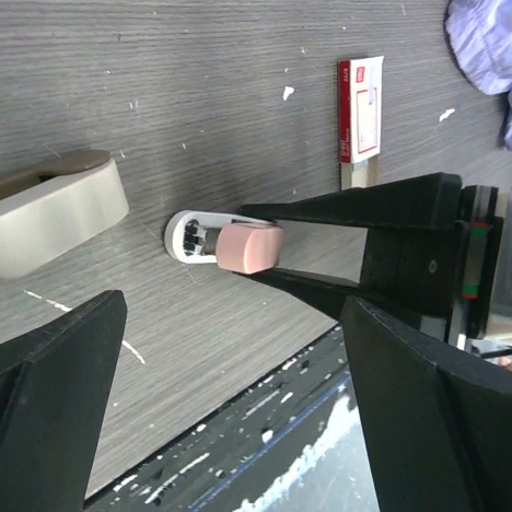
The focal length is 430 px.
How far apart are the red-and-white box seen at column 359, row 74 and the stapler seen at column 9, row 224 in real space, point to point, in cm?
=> It comes to 24.1 cm.
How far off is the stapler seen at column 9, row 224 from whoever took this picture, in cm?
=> The camera is 13.3 cm from the stapler seen at column 9, row 224.
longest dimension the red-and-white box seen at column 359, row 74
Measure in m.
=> Roughly 0.068 m.
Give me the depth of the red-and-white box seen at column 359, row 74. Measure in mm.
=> The camera is 284 mm from the red-and-white box seen at column 359, row 74.
